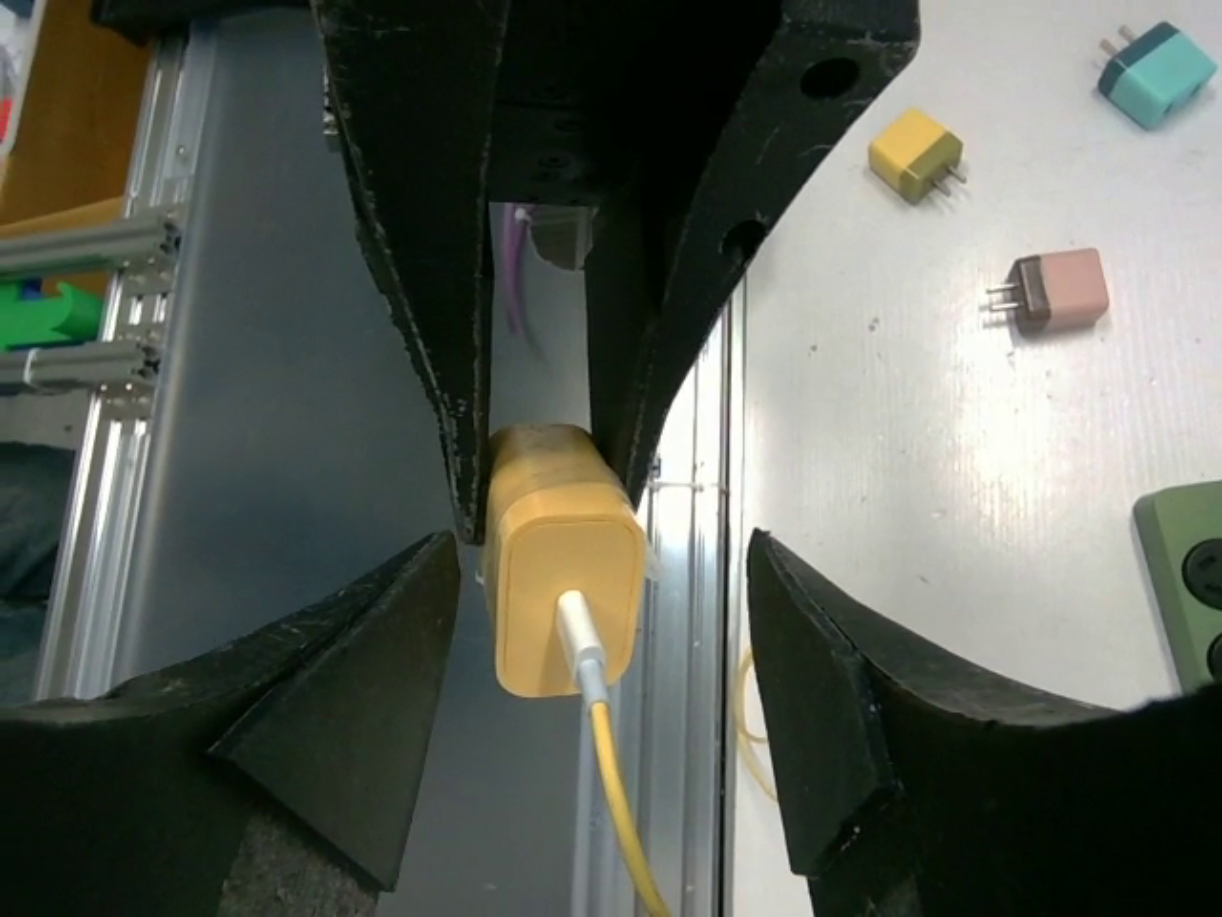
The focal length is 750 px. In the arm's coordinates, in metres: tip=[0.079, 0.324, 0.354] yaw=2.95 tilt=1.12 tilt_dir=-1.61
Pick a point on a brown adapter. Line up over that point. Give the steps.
Brown adapter: pixel (566, 533)
Going straight down, the gripper lands at: (599, 547)
Gap right in the image ≈ 0.005 m, ignoring height (the point only appears left of the landing spot because of the viewpoint)
Gap up in the image ≈ -0.001 m
Image right, in the arm's axes = (cos(yaw), sin(yaw)) = (cos(2.95), sin(2.95)) = (-0.982, 0.190)
Image up, in the arm's axes = (-sin(yaw), cos(yaw)) = (-0.190, -0.982)
Move = gap right × image right + gap up × image up = 0.005 × (-0.982, 0.190) + (-0.001) × (-0.190, -0.982) = (-0.005, 0.002) m
Goal = tip + move = (0.079, 0.324) + (-0.005, 0.002) = (0.074, 0.326) m
Distance to move = √((-0.005)² + 0.002²) = 0.005 m
Lined up before the move (within 0.02 m)? 0.005 < 0.02, so yes
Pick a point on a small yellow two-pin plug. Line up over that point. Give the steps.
Small yellow two-pin plug: pixel (913, 153)
Going straight down, the gripper lands at: (599, 547)
Gap right in the image ≈ 0.096 m
Gap up in the image ≈ 0.277 m
Image right, in the arm's axes = (cos(yaw), sin(yaw)) = (cos(2.95), sin(2.95)) = (-0.982, 0.190)
Image up, in the arm's axes = (-sin(yaw), cos(yaw)) = (-0.190, -0.982)
Move = gap right × image right + gap up × image up = 0.096 × (-0.982, 0.190) + 0.277 × (-0.190, -0.982) = (-0.147, -0.254) m
Goal = tip + move = (0.079, 0.324) + (-0.147, -0.254) = (-0.068, 0.070) m
Distance to move = √((-0.147)² + (-0.254)²) = 0.293 m
Lined up before the move (within 0.02 m)? 0.293 ≥ 0.02, so no
